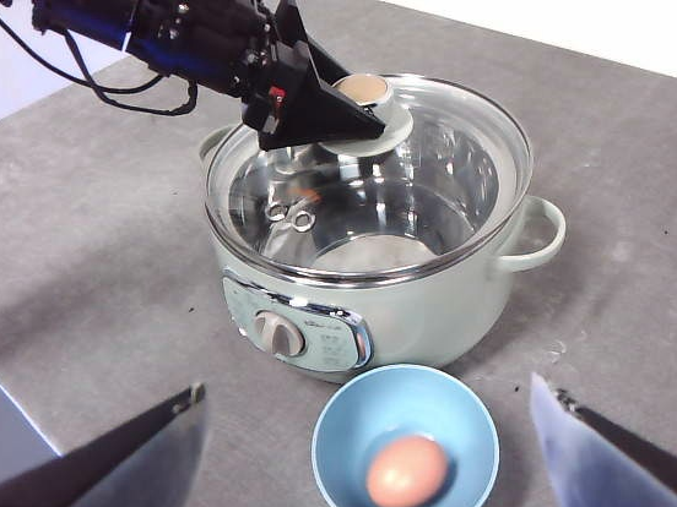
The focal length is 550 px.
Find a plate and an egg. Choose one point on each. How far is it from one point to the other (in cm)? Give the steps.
Plate: at (341, 430), depth ≈ 38.5 cm
Egg: at (407, 472), depth ≈ 35.7 cm
Gap across the image ≈ 4.9 cm
Depth gap = 38.5 − 35.7 = 2.8 cm
Total distance = √(gap across the image² + depth gap²) = √(4.9² + 2.8²) = 5.6 cm
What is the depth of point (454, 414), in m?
0.391
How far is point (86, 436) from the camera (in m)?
0.430
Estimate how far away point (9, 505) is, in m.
0.074
